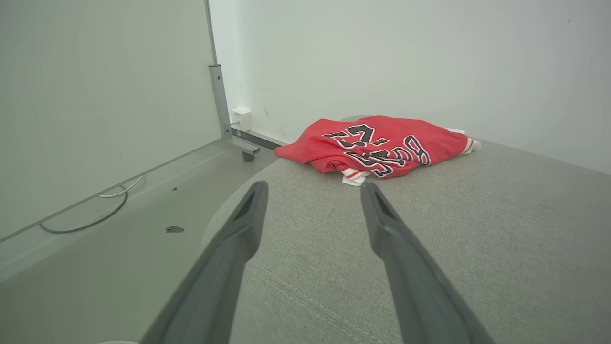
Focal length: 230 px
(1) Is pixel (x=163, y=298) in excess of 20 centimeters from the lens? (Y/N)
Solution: Y
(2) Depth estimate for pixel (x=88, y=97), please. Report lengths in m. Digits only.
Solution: 0.600
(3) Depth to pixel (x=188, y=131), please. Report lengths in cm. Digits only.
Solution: 86.9
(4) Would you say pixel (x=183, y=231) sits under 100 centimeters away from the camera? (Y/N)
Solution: Y
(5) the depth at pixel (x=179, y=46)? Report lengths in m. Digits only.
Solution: 0.742
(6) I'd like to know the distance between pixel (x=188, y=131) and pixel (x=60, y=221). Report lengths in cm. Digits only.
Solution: 49.0
